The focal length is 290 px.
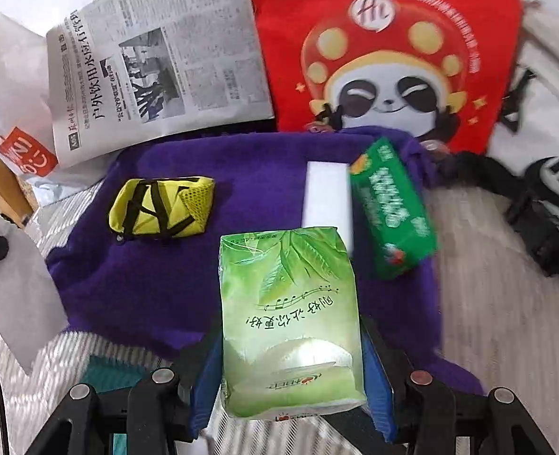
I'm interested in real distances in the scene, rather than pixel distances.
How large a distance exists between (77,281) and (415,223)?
1.022 feet

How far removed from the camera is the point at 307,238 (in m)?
0.118

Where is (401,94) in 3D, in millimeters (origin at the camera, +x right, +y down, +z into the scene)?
(108, -122, 226)

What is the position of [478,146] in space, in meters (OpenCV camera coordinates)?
(0.203, -0.087, 0.241)

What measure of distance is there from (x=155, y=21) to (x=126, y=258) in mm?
239

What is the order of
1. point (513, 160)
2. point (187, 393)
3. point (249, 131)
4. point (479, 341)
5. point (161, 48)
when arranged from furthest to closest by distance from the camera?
point (249, 131)
point (161, 48)
point (513, 160)
point (479, 341)
point (187, 393)

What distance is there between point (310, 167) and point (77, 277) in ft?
0.818

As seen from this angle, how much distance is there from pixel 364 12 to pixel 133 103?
0.851ft

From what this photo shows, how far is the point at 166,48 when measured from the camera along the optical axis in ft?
0.779

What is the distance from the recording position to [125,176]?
0.315m

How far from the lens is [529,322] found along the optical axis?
0.159 m

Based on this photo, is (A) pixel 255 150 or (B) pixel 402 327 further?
(A) pixel 255 150

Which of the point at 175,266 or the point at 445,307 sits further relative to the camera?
the point at 175,266

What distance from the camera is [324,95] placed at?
251mm

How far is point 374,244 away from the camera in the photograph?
218 mm

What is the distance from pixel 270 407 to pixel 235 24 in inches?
10.98

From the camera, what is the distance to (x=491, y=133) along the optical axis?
0.736 feet

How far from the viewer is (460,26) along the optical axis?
159 millimetres

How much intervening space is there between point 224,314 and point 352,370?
0.165ft

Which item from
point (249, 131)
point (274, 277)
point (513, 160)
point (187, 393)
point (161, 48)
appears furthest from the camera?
point (249, 131)

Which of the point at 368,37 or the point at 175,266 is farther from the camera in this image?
the point at 175,266

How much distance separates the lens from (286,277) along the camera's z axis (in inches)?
4.13

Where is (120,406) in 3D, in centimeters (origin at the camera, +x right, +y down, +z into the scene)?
(-4.6, 5.0, 6.2)
